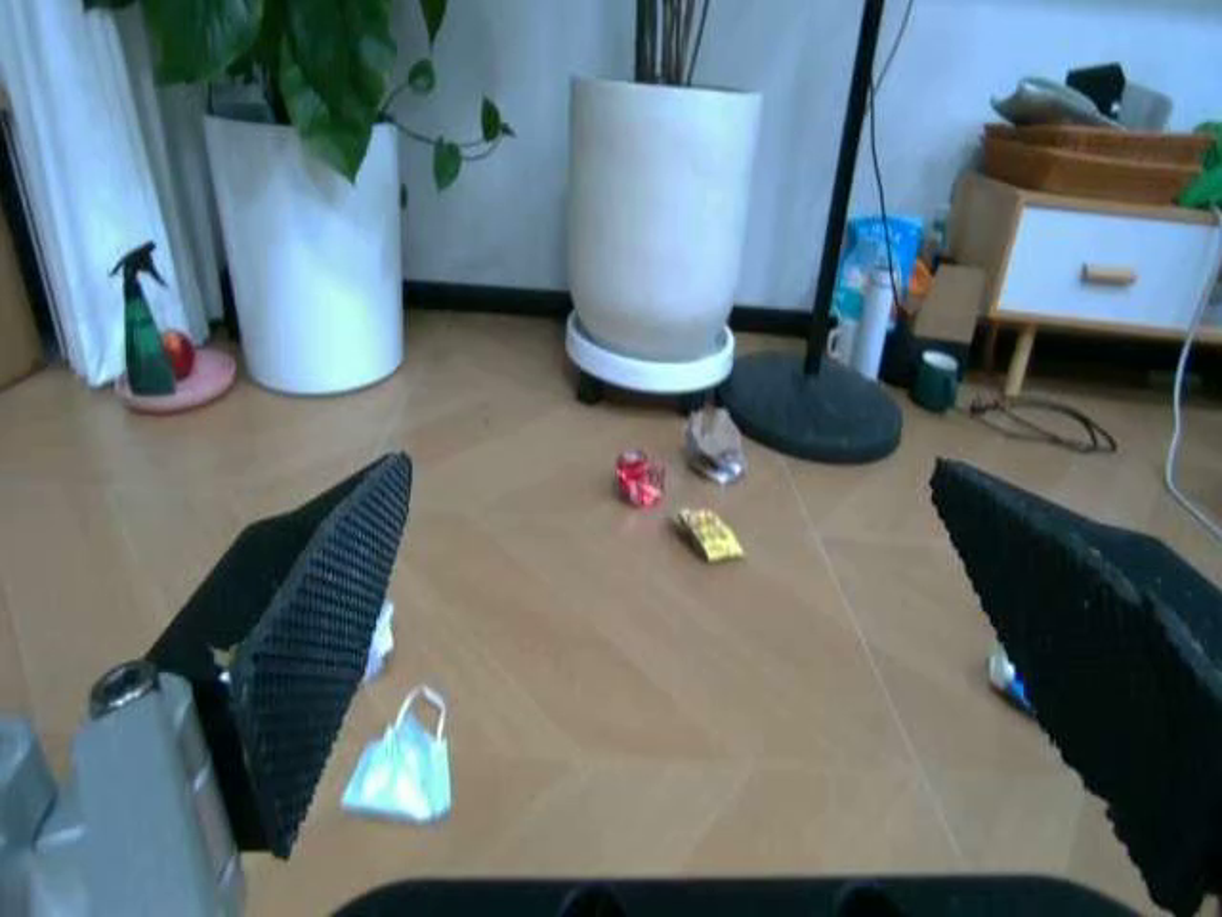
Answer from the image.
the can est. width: 3.5 inches
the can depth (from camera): 43.1 inches
